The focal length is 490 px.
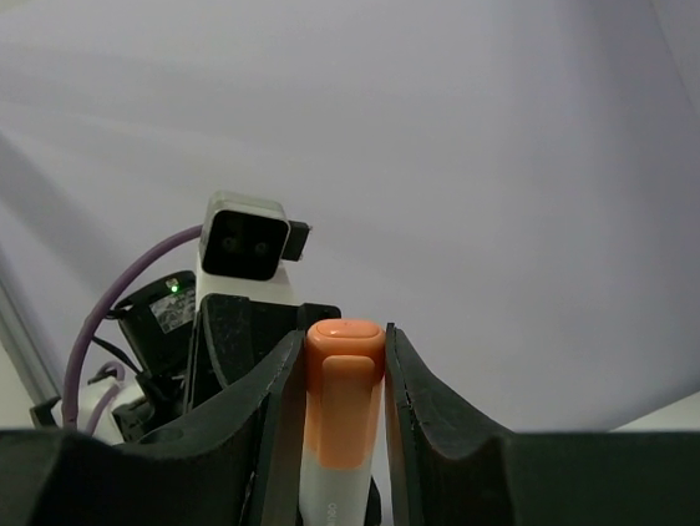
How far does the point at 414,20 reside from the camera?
0.687 meters

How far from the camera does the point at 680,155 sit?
698mm

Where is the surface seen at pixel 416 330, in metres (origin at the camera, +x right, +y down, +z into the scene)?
(0.099, 0.101, 0.727)

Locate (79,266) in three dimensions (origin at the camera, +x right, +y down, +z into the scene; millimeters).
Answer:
(-390, 5, 715)

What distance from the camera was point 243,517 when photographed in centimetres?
6.9

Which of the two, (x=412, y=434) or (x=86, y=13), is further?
(x=86, y=13)

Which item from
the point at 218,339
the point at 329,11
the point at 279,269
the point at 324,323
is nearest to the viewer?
the point at 324,323

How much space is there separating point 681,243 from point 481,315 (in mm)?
315

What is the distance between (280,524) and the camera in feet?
0.310

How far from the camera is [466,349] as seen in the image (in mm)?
728

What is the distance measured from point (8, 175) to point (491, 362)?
747 millimetres

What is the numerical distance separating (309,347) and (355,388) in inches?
0.67

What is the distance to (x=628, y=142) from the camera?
2.289 feet

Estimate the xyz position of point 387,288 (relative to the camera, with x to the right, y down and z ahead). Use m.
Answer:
(0.056, 0.038, 0.722)

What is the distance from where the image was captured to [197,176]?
27.79 inches

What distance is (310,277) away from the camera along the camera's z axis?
721mm

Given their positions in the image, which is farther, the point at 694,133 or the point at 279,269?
the point at 694,133

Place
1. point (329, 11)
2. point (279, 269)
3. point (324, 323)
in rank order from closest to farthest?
point (324, 323) < point (279, 269) < point (329, 11)

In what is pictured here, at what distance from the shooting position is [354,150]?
2.306ft

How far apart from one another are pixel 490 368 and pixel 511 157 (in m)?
0.311

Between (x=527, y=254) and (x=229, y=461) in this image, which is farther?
(x=527, y=254)

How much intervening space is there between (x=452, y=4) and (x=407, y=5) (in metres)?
0.062

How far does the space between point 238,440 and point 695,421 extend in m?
0.770
